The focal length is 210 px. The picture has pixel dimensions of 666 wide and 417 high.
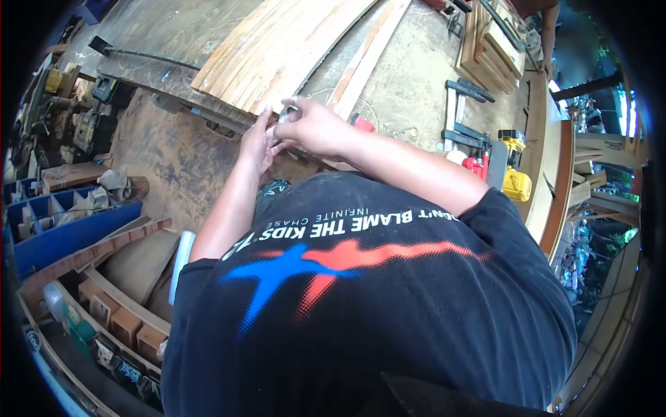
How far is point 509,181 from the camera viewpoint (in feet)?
1.50

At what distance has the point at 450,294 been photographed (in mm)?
145

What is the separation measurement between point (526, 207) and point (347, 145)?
768mm

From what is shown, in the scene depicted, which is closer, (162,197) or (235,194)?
(235,194)

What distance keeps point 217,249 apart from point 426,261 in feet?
1.01

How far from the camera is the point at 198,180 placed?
1223 millimetres

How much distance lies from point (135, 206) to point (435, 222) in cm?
179.1

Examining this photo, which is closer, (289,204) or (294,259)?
(294,259)

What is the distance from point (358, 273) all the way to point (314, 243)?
0.06 meters

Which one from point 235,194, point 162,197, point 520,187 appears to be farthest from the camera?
point 162,197

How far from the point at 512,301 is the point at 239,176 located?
433 millimetres

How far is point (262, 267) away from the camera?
0.629 ft

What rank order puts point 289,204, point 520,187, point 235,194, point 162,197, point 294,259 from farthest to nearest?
point 162,197, point 520,187, point 235,194, point 289,204, point 294,259

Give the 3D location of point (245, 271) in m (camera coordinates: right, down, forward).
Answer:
(-0.080, 0.054, 0.192)

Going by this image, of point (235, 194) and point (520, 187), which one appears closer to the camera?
point (235, 194)

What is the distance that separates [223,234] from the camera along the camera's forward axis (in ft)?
1.09

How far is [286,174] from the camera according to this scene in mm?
1346

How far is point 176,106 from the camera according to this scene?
79.1 cm

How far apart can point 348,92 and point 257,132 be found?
0.21 m

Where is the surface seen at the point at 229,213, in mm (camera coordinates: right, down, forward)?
(-174, -3, 348)

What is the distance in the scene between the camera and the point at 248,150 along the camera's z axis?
1.230 feet

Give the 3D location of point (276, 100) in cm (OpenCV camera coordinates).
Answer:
(-10.7, -23.7, 38.6)

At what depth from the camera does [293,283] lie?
17.7cm
